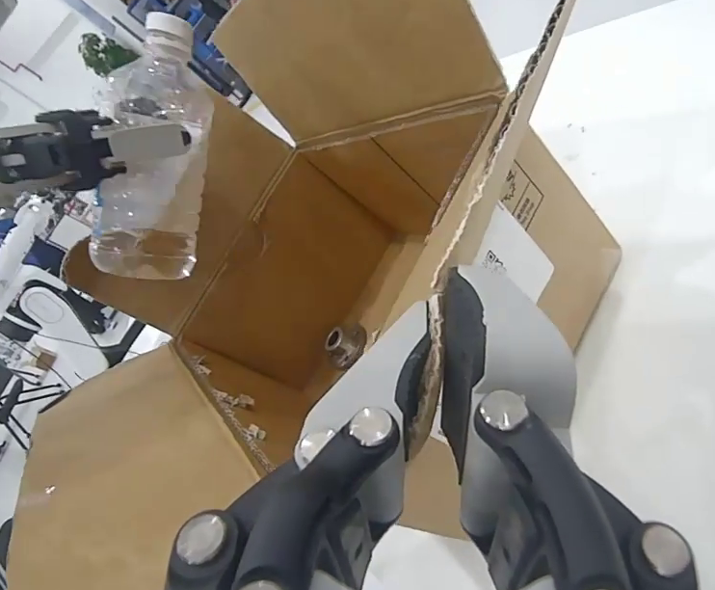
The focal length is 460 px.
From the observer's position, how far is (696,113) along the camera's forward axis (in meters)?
0.322

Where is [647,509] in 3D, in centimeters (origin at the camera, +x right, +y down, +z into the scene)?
(15.9, 12.1, 22.8)

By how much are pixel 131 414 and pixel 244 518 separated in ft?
0.989

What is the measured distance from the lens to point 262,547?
65 mm

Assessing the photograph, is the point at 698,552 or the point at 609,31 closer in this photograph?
the point at 698,552

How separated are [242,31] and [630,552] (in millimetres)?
422

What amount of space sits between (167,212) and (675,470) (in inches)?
14.40

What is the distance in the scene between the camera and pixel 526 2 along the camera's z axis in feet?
6.339

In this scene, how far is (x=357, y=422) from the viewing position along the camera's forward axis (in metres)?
0.085

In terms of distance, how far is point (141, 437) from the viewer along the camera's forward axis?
308 millimetres

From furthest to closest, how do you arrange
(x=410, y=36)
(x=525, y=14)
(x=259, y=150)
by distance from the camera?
1. (x=525, y=14)
2. (x=259, y=150)
3. (x=410, y=36)

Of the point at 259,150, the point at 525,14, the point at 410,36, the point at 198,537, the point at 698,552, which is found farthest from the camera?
the point at 525,14

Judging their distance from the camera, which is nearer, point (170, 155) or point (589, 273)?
point (589, 273)

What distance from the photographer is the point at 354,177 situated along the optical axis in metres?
0.446

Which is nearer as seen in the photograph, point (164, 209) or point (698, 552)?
point (698, 552)

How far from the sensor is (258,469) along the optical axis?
240 millimetres

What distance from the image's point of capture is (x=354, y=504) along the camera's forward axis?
77 mm

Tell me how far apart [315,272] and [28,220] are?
1949 millimetres

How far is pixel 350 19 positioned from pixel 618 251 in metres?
0.233

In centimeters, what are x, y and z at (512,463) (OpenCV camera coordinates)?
(2.3, 2.6, 6.8)

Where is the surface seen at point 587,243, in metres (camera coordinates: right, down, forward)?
(0.141, -0.032, 0.270)

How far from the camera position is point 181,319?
443mm

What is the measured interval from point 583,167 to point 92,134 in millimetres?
371
